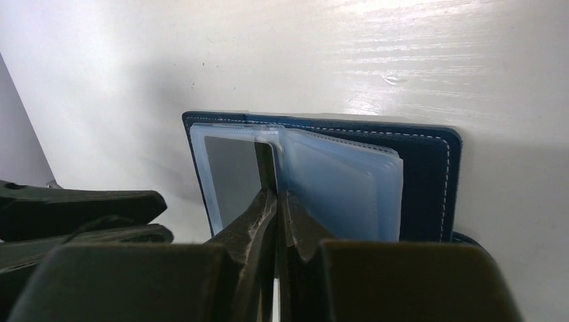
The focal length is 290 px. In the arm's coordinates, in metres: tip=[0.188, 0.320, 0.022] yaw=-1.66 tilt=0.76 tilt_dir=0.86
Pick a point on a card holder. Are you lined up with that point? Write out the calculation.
Card holder: at (427, 145)
Where the gripper would land, going straight down: (290, 186)
Gap right in the image ≈ 0.062 m
Gap up in the image ≈ 0.044 m
Image right, in the arm's axes = (cos(yaw), sin(yaw)) = (cos(-1.66), sin(-1.66)) = (-0.089, -0.996)
Image up, in the arm's axes = (-sin(yaw), cos(yaw)) = (0.996, -0.089)
Move = gap right * image right + gap up * image up = 0.062 * (-0.089, -0.996) + 0.044 * (0.996, -0.089) = (0.038, -0.066) m
Goal = tip + move = (0.188, 0.320) + (0.038, -0.066) = (0.226, 0.254) m
Length of the move = sqrt(0.038^2 + (-0.066)^2) = 0.076 m
Lined up (within 0.02 m)? 0.076 >= 0.02, so no
